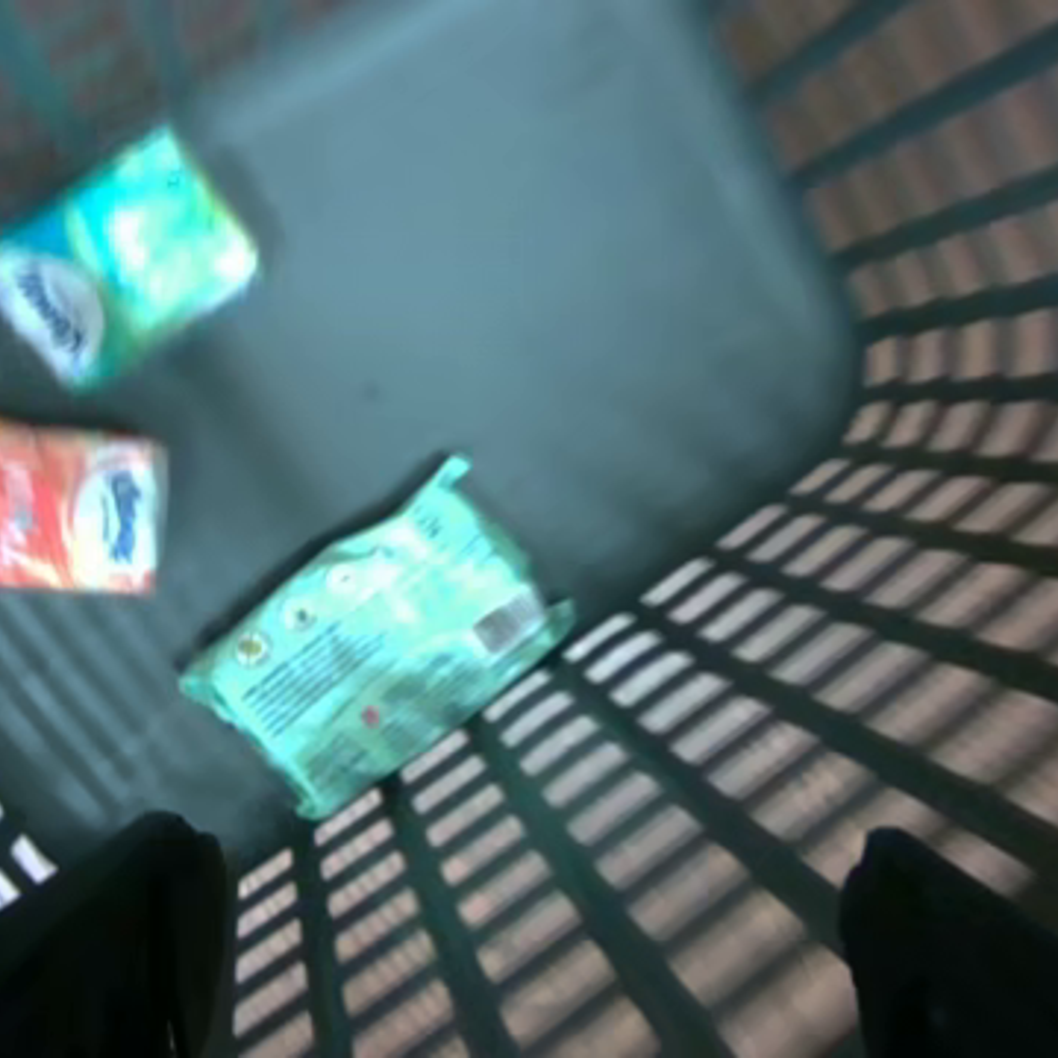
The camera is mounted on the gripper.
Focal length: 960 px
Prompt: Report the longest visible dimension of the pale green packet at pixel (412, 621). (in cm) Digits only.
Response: 11.3

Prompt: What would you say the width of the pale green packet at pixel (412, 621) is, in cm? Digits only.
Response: 7.7

